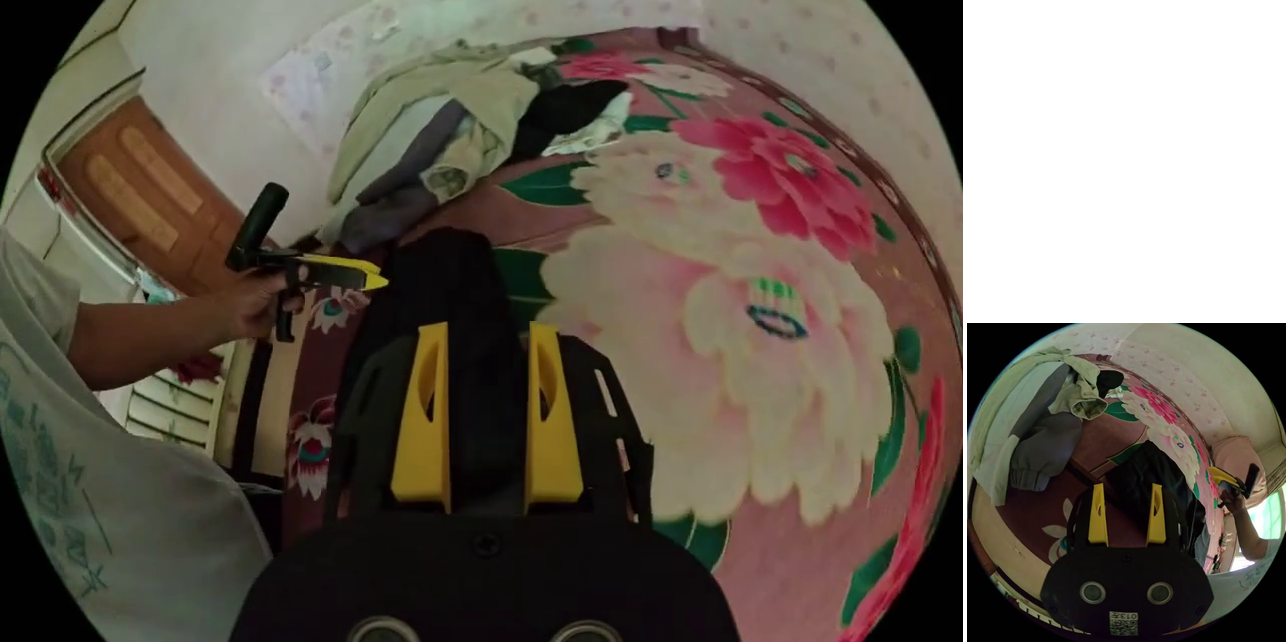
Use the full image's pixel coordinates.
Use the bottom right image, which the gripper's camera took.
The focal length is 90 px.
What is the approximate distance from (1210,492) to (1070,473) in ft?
3.453

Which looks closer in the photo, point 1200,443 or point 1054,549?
point 1054,549

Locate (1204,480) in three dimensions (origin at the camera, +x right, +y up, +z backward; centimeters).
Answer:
(66.9, 4.3, -64.9)

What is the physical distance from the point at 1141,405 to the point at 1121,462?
50.7cm

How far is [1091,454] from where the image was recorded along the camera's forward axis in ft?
0.732

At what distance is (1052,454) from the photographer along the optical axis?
0.416 feet

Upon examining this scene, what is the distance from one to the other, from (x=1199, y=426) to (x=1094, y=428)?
185.4 cm

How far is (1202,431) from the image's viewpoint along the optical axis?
118.8cm

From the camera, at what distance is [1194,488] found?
0.479 m

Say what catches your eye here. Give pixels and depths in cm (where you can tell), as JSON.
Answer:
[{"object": "black pants", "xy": [1153, 472]}, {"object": "floral bedspread", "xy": [1113, 436], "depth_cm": 27.6}, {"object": "pink pillow", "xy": [1235, 455]}]

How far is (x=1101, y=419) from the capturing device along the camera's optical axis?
10.70 inches

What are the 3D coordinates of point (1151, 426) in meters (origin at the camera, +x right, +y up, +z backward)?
(0.124, 0.305, -0.424)

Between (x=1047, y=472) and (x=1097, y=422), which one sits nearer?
(x=1047, y=472)

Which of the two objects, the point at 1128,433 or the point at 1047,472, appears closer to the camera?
the point at 1047,472

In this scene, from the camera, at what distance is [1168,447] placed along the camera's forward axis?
442 millimetres

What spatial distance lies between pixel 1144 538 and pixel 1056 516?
0.731 feet

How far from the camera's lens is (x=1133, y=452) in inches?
11.71

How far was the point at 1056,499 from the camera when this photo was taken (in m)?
0.160
